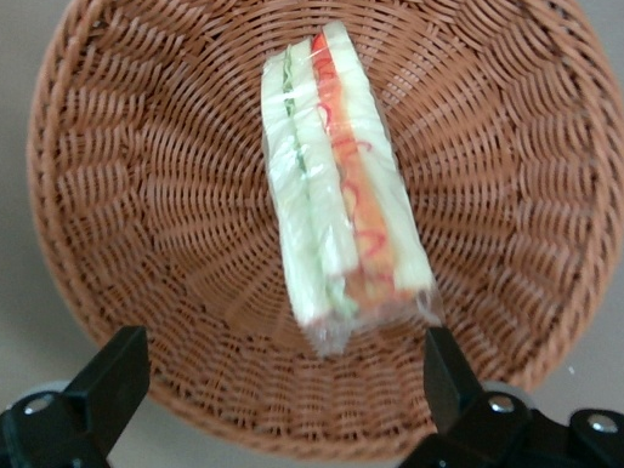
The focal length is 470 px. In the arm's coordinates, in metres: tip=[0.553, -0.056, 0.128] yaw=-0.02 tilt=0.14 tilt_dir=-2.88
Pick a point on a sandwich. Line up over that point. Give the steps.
Sandwich: pixel (340, 201)
Spot straight below the gripper: (332, 226)
Offset right in the image ~ 0.016 m
Offset up in the image ~ 0.044 m
Image right, in the arm's axes = (cos(yaw), sin(yaw)) = (cos(-0.02), sin(-0.02)) = (1.000, -0.020)
Image up, in the arm's axes = (-sin(yaw), cos(yaw)) = (0.020, 1.000)
Move = offset right * image right + offset up * image up = 0.016 * (1.000, -0.020) + 0.044 * (0.020, 1.000) = (0.017, 0.044) m
Target = tip + move = (0.553, -0.056) + (0.017, 0.044) = (0.570, -0.012) m
Distance to move = sqrt(0.017**2 + 0.044**2) = 0.047 m
Lined up before the move (within 0.02 m)? 0.047 >= 0.02, so no
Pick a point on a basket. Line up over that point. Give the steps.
Basket: pixel (152, 189)
Spot straight below the gripper: (332, 226)
Offset right in the image ~ -0.107 m
Offset up in the image ~ 0.024 m
Image right, in the arm's axes = (cos(yaw), sin(yaw)) = (cos(-0.02), sin(-0.02)) = (1.000, -0.020)
Image up, in the arm's axes = (-sin(yaw), cos(yaw)) = (0.020, 1.000)
Move = offset right * image right + offset up * image up = -0.107 * (1.000, -0.020) + 0.024 * (0.020, 1.000) = (-0.107, 0.026) m
Target = tip + move = (0.553, -0.056) + (-0.107, 0.026) = (0.446, -0.030) m
Distance to move = sqrt((-0.107)**2 + 0.026**2) = 0.110 m
Lined up before the move (within 0.02 m)? 0.110 >= 0.02, so no
